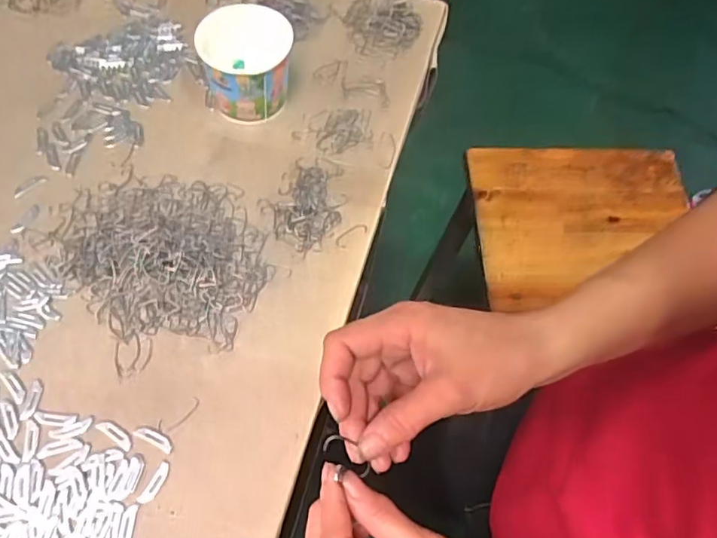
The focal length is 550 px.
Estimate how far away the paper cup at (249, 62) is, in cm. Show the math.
Endpoints: (243, 3), (243, 122)
Real size ≈ 12.2 cm
Size in pixels = 122 - 3 = 119 px
Distance = focal length · real size / size in pixels = 550 · 12.2 / 119 = 56.4 cm
